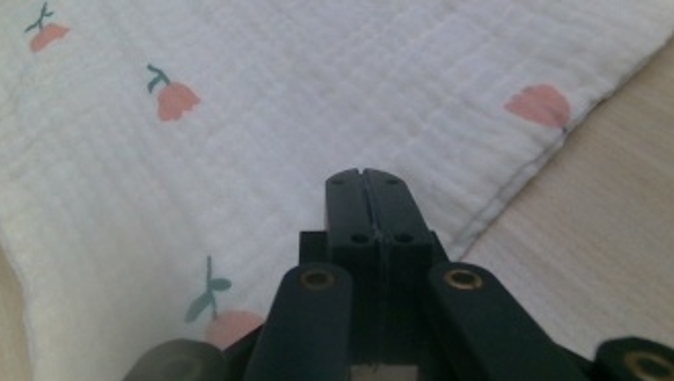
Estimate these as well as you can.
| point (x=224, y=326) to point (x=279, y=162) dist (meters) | 0.053 |
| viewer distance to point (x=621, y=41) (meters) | 0.127 |
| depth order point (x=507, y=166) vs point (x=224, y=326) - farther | point (x=507, y=166) |
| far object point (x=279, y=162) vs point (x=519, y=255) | point (x=279, y=162) |
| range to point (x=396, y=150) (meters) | 0.124 |
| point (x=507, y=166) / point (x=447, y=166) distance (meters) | 0.015 |
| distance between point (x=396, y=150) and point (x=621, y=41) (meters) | 0.071 |
